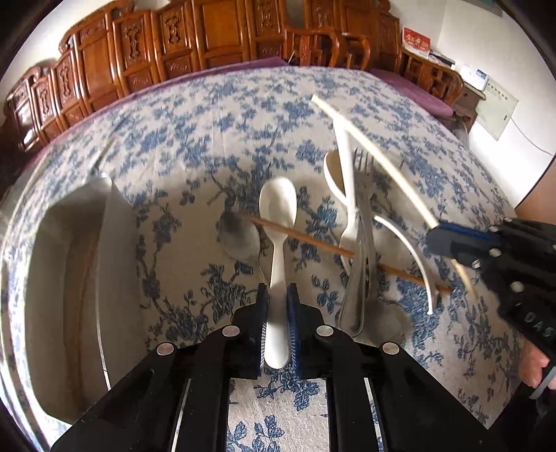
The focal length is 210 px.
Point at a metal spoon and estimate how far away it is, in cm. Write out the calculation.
Pixel: (240, 237)
Edge pixels: (224, 249), (260, 244)
Size in the image = sqrt((260 - 224)^2 + (249 - 244)^2) = 36 px
Real size ≈ 3.0 cm
Distance = focal length * real size / size in the image = 210 * 3.0 / 36 = 17.5 cm
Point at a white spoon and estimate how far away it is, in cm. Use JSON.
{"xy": [278, 196], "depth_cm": 17.9}
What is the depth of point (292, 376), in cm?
12.2
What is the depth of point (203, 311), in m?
0.144
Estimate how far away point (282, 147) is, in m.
0.240
